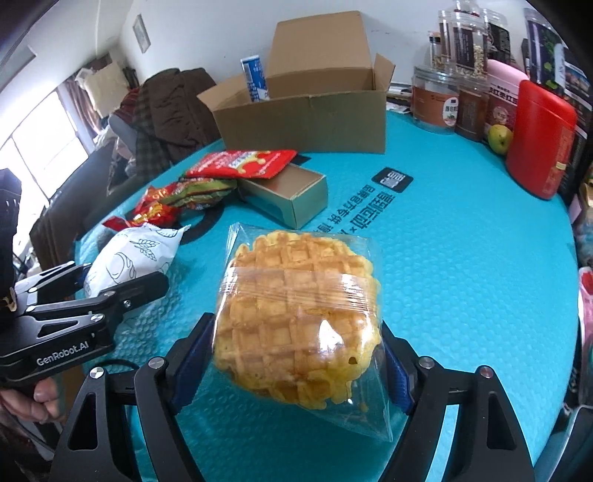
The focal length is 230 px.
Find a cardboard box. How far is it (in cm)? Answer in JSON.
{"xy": [295, 194], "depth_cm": 17.6}
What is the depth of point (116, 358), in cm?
15.0
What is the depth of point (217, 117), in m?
0.264
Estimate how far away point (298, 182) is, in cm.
18.5
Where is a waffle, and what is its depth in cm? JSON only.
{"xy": [297, 327], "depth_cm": 8.5}
